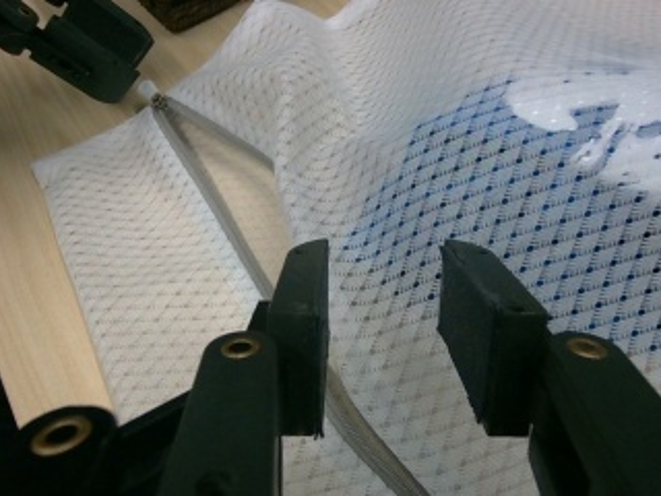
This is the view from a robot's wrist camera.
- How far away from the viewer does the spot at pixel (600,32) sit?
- 0.253 meters.
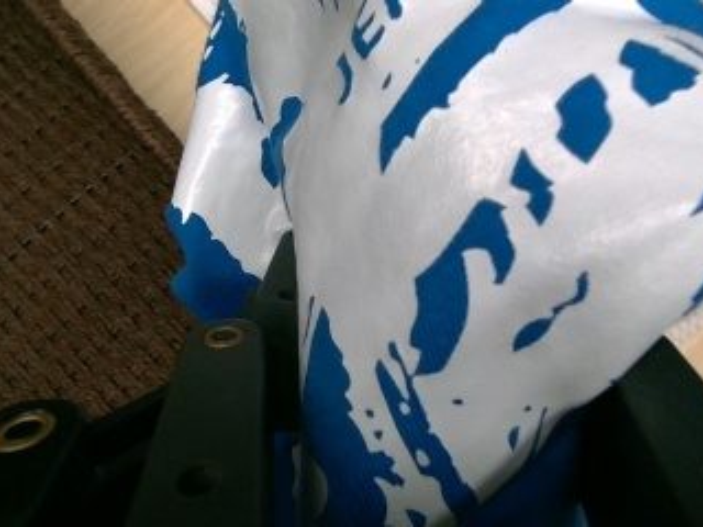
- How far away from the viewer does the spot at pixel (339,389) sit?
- 0.074 meters.
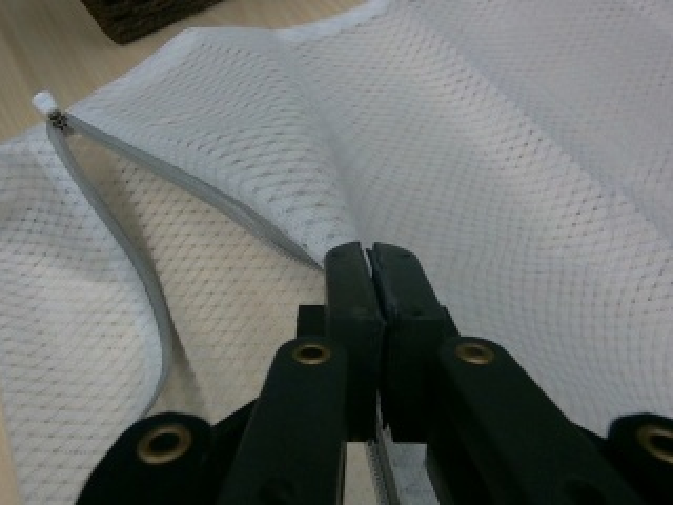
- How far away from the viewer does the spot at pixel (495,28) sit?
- 0.291 meters.
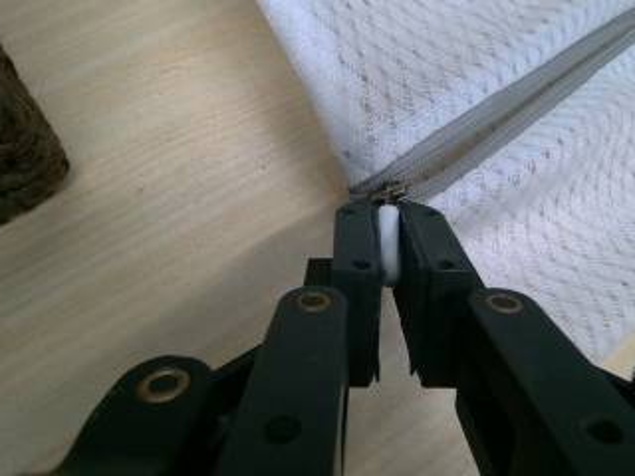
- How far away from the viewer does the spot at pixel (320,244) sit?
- 0.117 meters.
